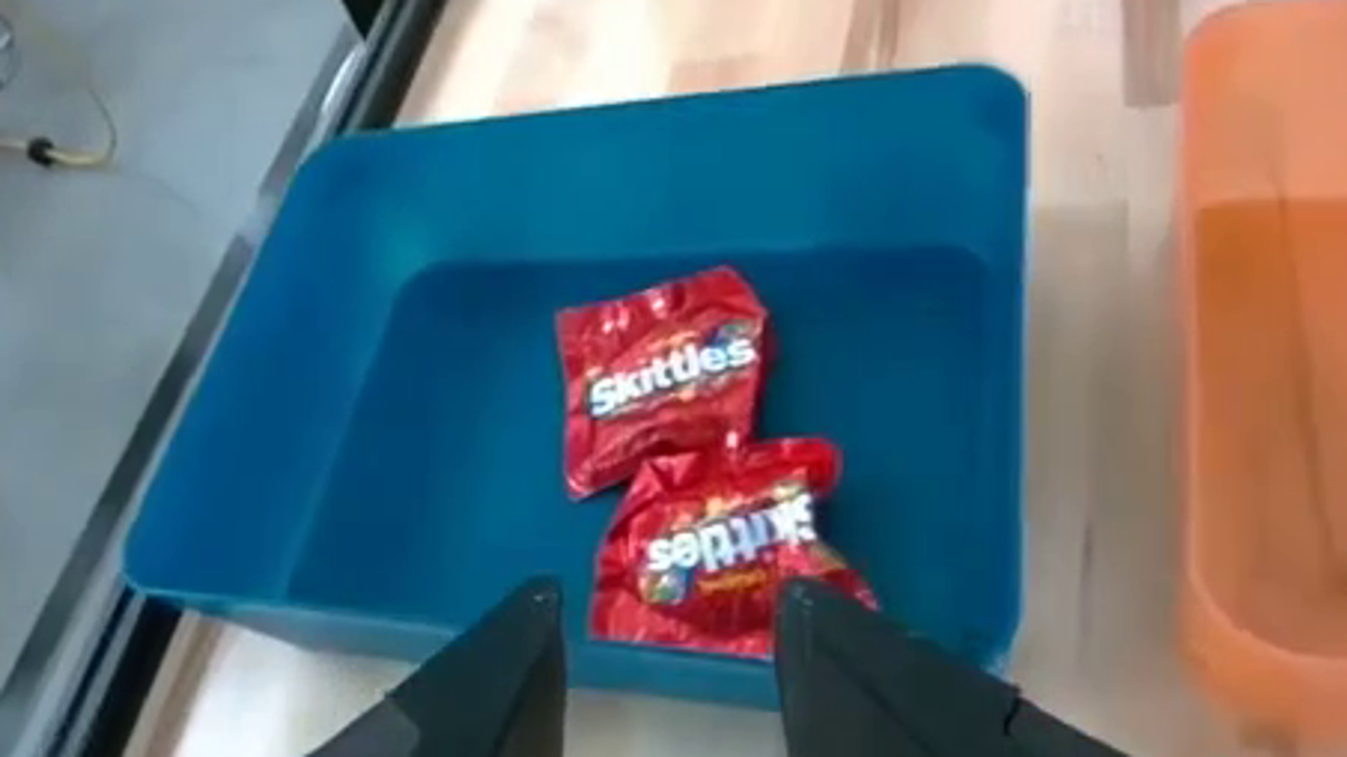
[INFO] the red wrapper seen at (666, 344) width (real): 7.0 centimeters.
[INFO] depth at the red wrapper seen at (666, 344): 33.1 centimeters.
